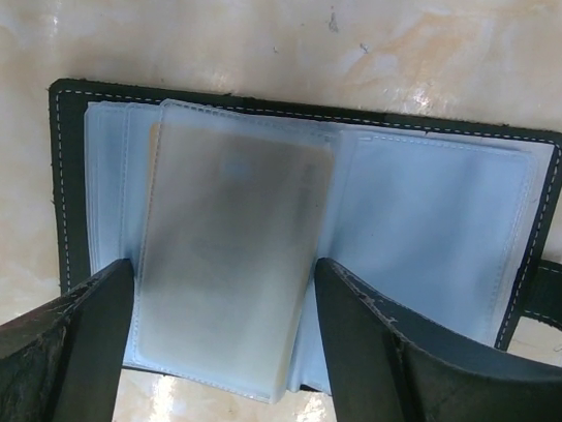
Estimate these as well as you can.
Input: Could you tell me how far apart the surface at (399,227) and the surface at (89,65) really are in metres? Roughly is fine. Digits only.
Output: 0.11
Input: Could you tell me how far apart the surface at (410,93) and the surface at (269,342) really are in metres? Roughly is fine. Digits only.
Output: 0.09
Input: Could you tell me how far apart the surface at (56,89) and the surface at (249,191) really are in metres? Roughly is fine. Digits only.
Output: 0.07
